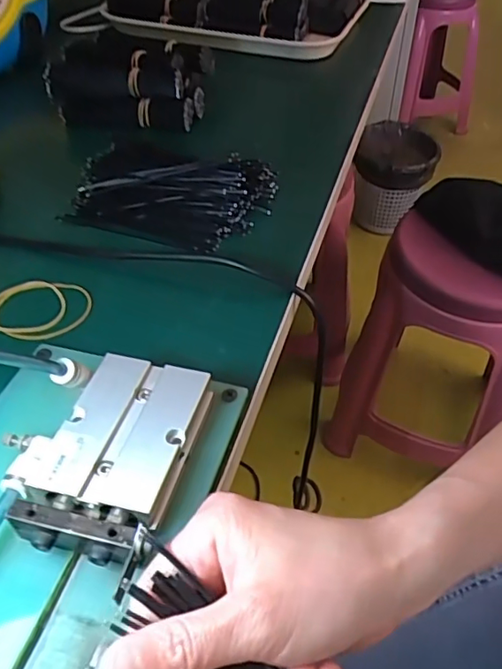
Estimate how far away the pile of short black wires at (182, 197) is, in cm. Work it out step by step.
Edges: (81, 180), (271, 214)
Real span ≈ 14.4 cm
Apparent span = √((271 − 81)² + (214 − 180)²) = 193 px
Focal length ≈ 550 px
Distance from the camera = focal length × real span ÷ apparent span = 550 × 14.4 ÷ 193 = 41.0 cm
